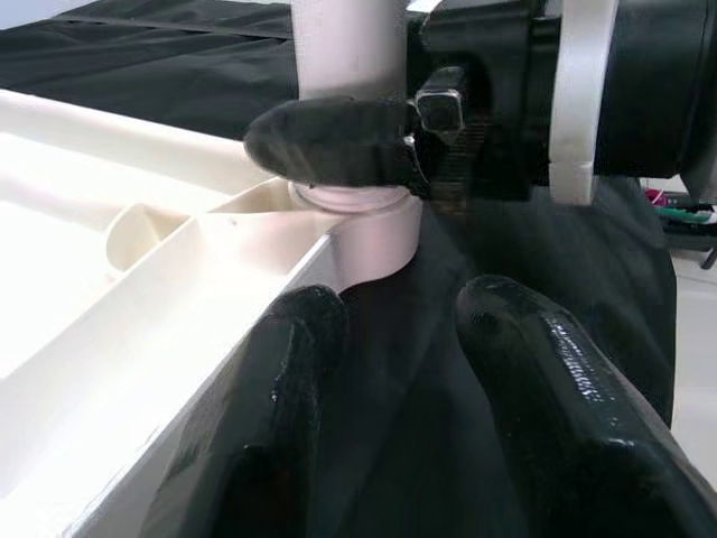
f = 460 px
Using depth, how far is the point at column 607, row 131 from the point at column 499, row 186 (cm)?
Around 3 centimeters.
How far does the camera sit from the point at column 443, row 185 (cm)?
Around 11 centimeters.
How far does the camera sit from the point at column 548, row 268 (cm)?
Around 18 centimeters.
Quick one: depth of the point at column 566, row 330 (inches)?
Around 3 inches.
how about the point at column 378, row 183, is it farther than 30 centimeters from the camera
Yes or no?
No.
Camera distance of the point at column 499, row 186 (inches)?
Around 5 inches.
